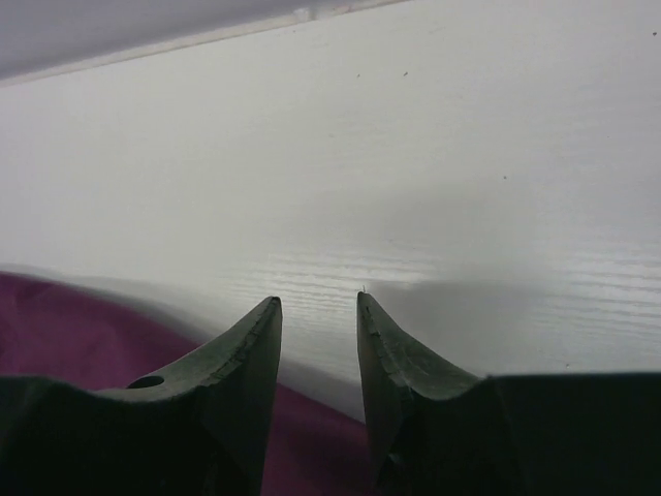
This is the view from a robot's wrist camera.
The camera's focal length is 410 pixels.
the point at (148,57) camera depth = 255 mm
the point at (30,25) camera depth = 248 mm
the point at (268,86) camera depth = 220 mm
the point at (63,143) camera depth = 282 mm
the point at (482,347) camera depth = 173 mm
